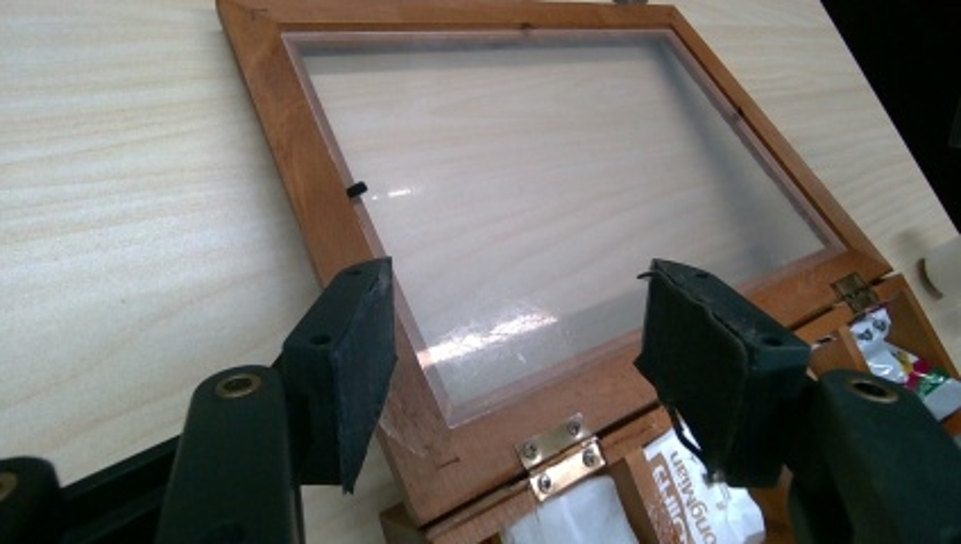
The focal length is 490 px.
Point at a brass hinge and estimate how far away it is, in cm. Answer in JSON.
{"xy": [558, 454], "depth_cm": 13.6}
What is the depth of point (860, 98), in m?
0.40
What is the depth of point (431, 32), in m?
0.22
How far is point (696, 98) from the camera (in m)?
0.31
